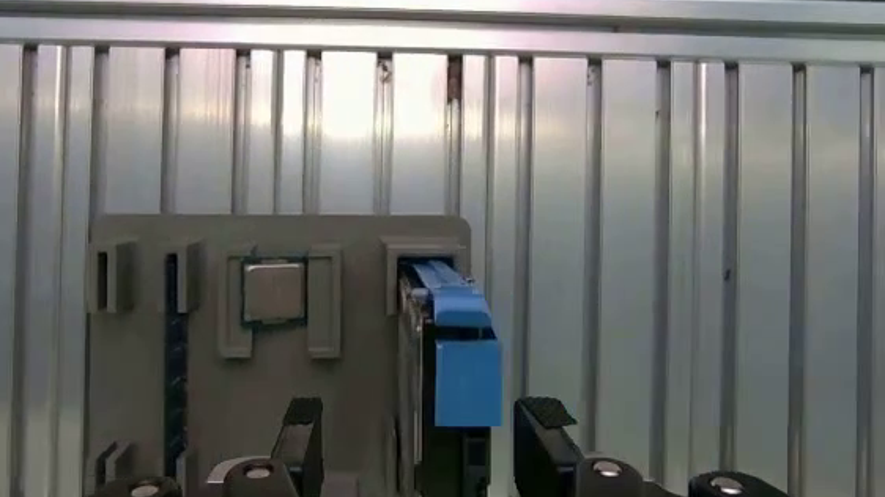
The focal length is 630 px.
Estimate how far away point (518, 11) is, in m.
0.36
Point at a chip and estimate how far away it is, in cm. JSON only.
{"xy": [274, 291], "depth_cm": 33.2}
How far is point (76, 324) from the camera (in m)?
0.35
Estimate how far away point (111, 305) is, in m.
0.32
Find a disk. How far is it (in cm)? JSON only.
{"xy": [462, 356], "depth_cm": 19.1}
